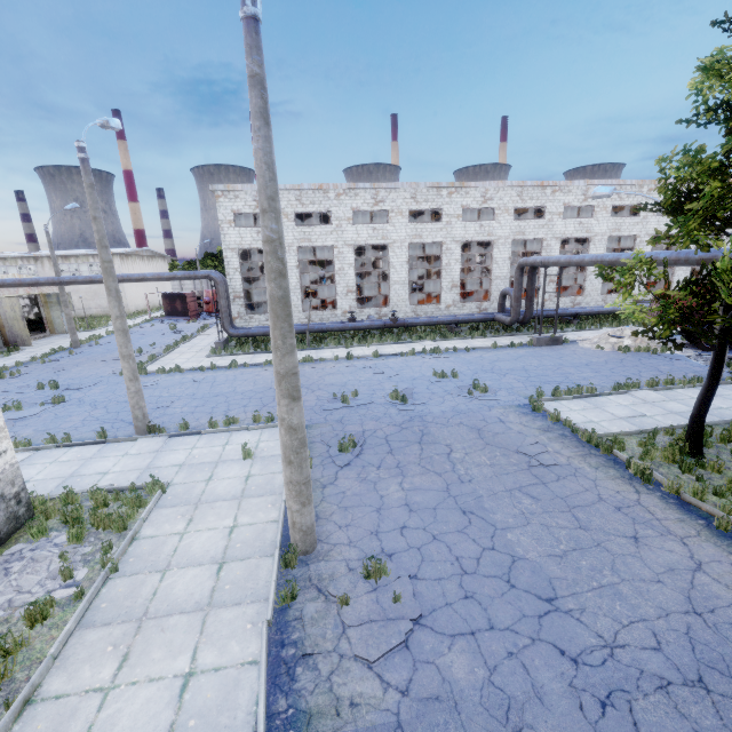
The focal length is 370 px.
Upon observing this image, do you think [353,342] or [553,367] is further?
[353,342]

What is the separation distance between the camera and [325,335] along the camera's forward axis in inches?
1142

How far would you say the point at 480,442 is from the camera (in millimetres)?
11125

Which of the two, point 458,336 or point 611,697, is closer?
point 611,697

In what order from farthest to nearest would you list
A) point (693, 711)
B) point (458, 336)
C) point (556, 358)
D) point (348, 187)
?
point (348, 187), point (458, 336), point (556, 358), point (693, 711)

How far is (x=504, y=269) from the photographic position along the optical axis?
31.6 m

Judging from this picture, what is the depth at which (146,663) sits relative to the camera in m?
5.19

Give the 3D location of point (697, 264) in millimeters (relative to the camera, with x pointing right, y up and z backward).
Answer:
(11853, 3623, -13102)

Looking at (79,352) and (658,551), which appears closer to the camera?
(658,551)

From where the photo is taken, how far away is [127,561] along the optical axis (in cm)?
707

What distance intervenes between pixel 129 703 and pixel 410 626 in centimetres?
382

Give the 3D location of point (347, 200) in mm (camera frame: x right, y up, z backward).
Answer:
(-1466, 12834, -28422)

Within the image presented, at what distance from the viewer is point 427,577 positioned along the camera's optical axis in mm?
6434

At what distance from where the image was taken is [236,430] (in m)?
12.6

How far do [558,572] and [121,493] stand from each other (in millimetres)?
9571

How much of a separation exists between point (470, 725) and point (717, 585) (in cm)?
492

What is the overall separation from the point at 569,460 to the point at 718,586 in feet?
13.3

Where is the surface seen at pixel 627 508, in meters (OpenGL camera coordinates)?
(5.68, -3.10, -7.96)

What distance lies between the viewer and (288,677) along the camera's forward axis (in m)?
4.94

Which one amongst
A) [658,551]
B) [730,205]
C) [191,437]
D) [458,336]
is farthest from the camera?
[458,336]

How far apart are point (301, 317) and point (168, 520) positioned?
2330 cm

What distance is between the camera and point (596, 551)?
6828mm

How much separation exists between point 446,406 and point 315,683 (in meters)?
10.2
